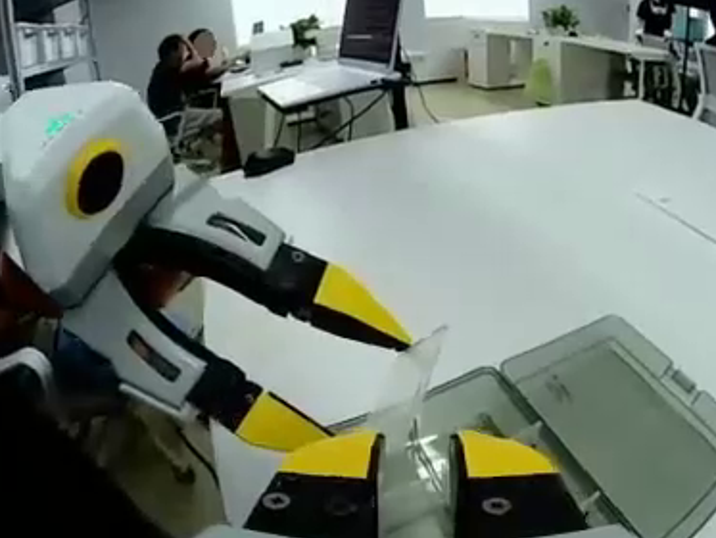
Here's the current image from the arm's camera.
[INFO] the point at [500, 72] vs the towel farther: No towel visible
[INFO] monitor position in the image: [371, 16]
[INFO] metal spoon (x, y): Metal spoon not visible
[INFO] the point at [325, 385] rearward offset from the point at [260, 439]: 0.174 m
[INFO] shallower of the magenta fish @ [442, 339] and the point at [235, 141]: Not in the image
